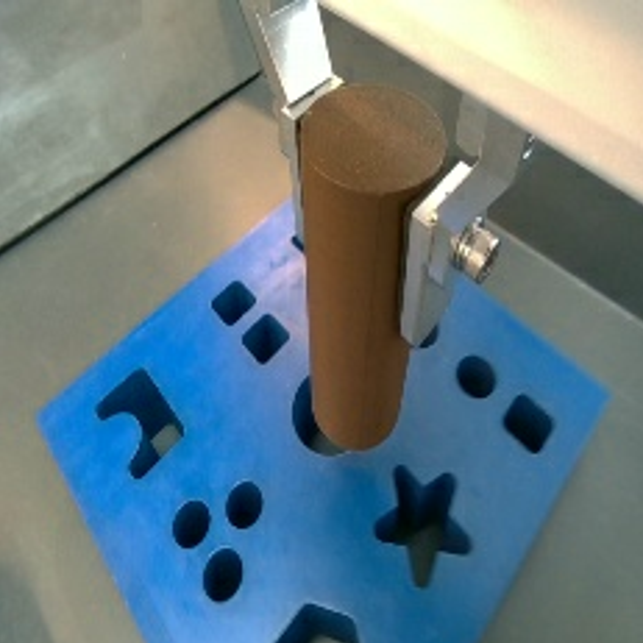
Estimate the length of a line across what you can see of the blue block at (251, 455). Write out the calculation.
Real span ≈ 24.1 cm
Edge pixels: (91, 368), (502, 592)
Span in the image = √((502 - 91)² + (592 - 368)²) = 468 px
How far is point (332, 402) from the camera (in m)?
0.16
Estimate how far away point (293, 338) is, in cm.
26.1
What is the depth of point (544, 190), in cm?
34.1
